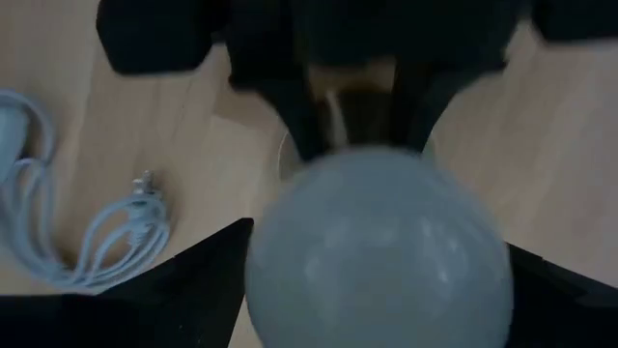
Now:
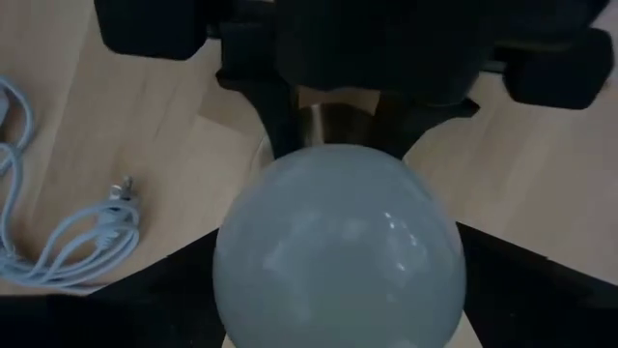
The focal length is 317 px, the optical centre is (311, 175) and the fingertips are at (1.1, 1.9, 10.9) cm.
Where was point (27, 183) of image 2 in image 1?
[58, 193]
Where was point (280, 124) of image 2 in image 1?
[300, 116]
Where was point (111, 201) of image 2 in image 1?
[136, 195]
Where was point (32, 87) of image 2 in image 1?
[46, 101]
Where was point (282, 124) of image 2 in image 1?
[301, 116]
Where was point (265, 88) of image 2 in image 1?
[280, 83]
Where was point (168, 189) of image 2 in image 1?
[191, 183]
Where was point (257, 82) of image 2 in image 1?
[271, 78]
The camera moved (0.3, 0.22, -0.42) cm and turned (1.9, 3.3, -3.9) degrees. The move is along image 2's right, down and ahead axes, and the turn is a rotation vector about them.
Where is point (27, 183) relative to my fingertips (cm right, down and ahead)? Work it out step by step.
Same point in image 1: (58, 193)
Lens distortion: small
Without the rotation = (58, 193) rotated by (-1.9, -3.3, 3.9) degrees = (25, 186)
Parallax in y = 186 - 183 = 3 px, too small to triangulate
Depth ≈ 21.7 cm
Right of the camera ≈ -19.7 cm
Down from the camera ≈ 0.5 cm
Offset = (right, down, depth) - fingertips = (-19.7, 0.5, 21.7) - (1.1, 1.9, 10.9) = (-20.8, -1.4, 10.8) cm
Would the fingertips close on that exact spot? no
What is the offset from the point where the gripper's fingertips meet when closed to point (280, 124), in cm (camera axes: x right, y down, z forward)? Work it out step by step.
Same point in image 1: (300, 116)
Lens distortion: small
Without the rotation = (300, 116) rotated by (-1.9, -3.3, 3.9) degrees = (285, 125)
Parallax in x = 285 - 280 = 5 px, too small to triangulate
Depth ≈ 16.0 cm
Right of the camera = (x - centre x) × depth / focal length = (280 - 311) × 16.0 / 317 = -1.6 cm
Down from the camera = (y - centre y) × depth / focal length = (124 - 175) × 16.0 / 317 = -2.6 cm
Offset = (right, down, depth) - fingertips = (-1.6, -2.6, 16.0) - (1.1, 1.9, 10.9) = (-2.7, -4.5, 5.1) cm
Would the fingertips close on that exact spot? no
